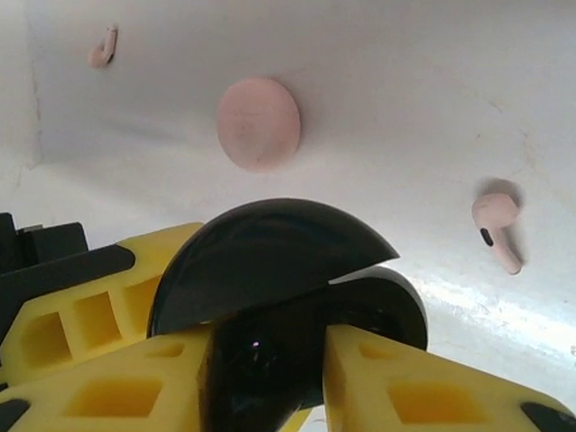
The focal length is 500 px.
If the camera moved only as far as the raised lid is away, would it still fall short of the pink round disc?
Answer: Yes.
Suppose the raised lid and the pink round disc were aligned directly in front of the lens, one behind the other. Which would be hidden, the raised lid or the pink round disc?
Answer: The pink round disc.
